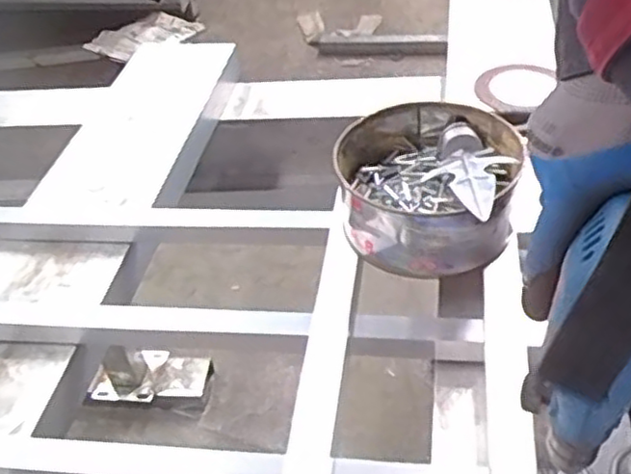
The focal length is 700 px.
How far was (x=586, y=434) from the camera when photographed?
1.247 feet

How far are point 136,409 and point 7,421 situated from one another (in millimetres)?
804

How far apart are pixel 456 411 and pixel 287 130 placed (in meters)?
0.546

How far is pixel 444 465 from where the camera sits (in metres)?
0.500

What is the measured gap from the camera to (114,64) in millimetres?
2362

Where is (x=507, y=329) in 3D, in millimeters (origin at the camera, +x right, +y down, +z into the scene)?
(152, 74, 554)

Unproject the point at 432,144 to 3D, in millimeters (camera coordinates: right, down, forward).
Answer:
(114, -90, 684)

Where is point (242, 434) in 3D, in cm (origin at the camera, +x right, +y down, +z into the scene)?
(-14.1, 38.0, 136.0)

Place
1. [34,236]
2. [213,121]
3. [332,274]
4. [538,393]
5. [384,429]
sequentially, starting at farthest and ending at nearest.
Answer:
1. [384,429]
2. [213,121]
3. [34,236]
4. [332,274]
5. [538,393]

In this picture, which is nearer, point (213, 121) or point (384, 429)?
point (213, 121)

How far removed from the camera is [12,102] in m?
1.033

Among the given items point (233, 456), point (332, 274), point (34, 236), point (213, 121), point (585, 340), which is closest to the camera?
point (585, 340)

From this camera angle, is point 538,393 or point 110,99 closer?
point 538,393

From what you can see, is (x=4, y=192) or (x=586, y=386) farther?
(x=4, y=192)

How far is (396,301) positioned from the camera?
4.956ft

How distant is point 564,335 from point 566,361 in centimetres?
1.1

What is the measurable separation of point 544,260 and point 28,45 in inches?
86.97

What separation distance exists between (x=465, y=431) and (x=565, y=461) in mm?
117

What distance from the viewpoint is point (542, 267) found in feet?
1.185

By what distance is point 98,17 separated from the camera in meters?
2.225

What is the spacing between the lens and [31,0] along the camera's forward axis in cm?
204.6

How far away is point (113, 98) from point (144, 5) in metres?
1.471

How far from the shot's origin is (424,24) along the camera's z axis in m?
2.600
